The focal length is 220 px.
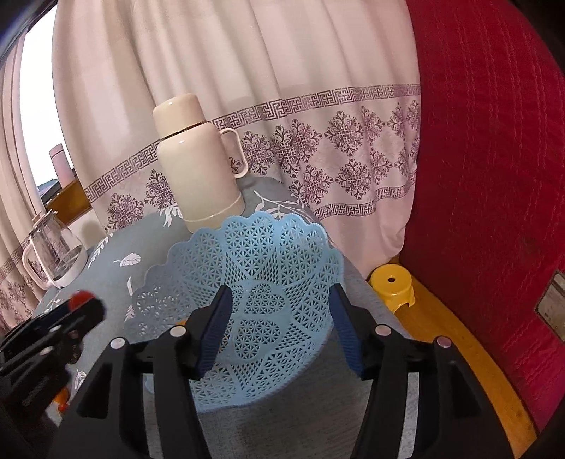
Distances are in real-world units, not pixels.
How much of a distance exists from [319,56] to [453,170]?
635 millimetres

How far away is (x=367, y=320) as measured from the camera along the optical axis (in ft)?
0.262

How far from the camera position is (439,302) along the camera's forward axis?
81.1 cm

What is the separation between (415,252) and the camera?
932mm

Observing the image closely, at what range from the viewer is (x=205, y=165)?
0.330m

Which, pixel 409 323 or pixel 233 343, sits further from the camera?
pixel 409 323

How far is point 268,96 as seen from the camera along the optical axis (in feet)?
1.551

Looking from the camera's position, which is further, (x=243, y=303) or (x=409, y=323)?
(x=409, y=323)

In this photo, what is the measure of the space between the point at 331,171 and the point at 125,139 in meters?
0.665

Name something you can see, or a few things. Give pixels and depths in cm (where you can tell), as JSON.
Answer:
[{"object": "empty basket", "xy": [247, 268], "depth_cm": 25.7}, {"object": "yellow stool", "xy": [392, 286], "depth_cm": 84.4}, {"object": "tomato", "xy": [79, 298]}]

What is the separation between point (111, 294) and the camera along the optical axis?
28.3cm

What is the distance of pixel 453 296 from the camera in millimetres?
720

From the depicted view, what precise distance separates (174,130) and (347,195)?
60.2 centimetres

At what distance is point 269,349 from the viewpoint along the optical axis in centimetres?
17.1

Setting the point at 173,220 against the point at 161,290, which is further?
the point at 173,220

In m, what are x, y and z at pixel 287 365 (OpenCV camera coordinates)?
(0.005, 0.097, 0.138)

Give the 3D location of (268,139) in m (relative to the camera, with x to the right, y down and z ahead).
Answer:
(-0.033, -0.268, 0.581)

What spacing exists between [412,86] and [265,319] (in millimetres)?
965
